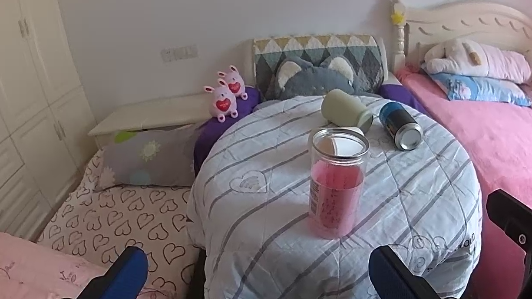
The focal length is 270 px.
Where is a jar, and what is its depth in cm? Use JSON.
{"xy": [340, 150], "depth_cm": 29.2}
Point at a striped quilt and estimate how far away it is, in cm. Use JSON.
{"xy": [280, 280], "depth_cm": 36.6}
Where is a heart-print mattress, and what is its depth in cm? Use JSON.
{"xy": [94, 225], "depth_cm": 105.6}
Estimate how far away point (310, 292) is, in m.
0.361
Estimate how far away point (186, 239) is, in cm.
93.7
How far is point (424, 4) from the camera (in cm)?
106.6
